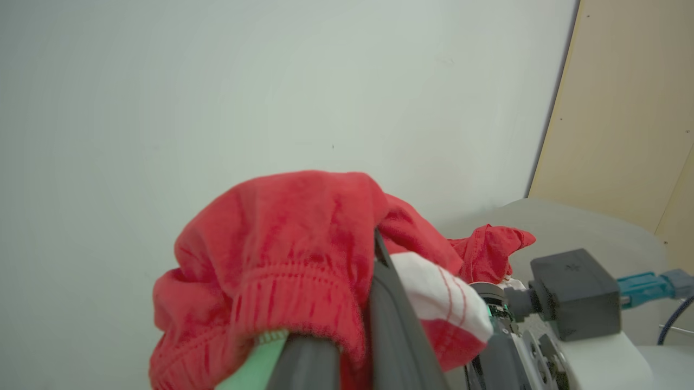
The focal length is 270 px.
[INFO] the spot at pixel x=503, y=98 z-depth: 43.6 inches
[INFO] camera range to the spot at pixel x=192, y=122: 18.5 inches
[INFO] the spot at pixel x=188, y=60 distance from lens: 17.3 inches
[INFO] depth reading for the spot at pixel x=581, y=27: 44.3 inches
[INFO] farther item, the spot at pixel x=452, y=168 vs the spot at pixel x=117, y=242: the spot at pixel x=452, y=168
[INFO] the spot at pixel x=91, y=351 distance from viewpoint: 18.3 inches
